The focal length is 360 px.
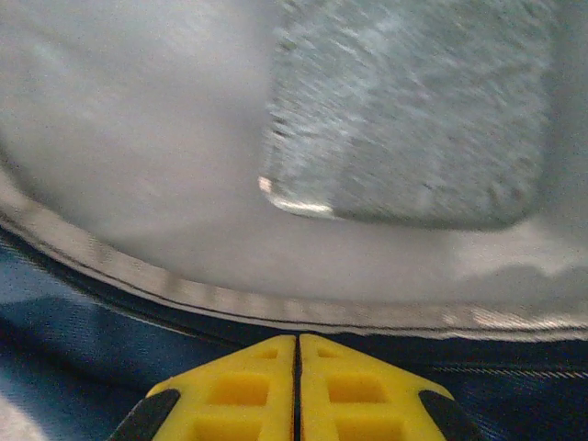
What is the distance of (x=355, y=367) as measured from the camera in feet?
0.24

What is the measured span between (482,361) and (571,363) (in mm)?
20

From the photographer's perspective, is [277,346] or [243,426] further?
[277,346]

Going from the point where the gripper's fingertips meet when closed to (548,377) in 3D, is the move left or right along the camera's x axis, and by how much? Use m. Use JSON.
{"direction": "right", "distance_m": 0.064}

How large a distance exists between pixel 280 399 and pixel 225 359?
0.02 metres

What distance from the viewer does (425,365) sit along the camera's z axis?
99 millimetres

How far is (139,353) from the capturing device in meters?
0.12

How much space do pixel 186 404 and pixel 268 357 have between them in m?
0.02

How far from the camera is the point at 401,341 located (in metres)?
0.10

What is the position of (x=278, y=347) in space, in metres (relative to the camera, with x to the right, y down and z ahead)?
(-0.004, 0.030, 0.081)

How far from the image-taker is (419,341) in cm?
10.3

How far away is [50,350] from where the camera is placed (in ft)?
0.42

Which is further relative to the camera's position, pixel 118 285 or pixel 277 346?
pixel 118 285

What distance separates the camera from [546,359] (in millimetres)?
92

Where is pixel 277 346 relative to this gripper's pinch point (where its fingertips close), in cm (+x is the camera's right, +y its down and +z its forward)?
(-0.5, -0.6, -1.1)

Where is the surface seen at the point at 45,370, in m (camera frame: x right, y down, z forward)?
(-0.092, 0.056, 0.129)

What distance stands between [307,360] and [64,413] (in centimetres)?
10.4

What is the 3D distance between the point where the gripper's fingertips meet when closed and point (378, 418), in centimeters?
3.8

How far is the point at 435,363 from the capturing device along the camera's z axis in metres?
0.10

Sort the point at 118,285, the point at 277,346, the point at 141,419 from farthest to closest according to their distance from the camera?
the point at 118,285
the point at 277,346
the point at 141,419

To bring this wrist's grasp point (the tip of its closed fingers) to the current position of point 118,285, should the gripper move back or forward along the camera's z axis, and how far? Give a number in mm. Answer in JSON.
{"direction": "forward", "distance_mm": 29}

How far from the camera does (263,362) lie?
0.243 feet

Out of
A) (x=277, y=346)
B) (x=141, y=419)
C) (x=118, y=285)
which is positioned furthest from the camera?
(x=118, y=285)

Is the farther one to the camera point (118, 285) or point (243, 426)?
point (118, 285)

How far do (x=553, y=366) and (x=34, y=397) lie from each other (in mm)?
165

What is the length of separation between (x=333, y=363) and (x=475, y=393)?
1.93 inches

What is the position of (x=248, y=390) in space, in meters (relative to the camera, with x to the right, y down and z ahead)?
(-0.010, 0.035, 0.071)
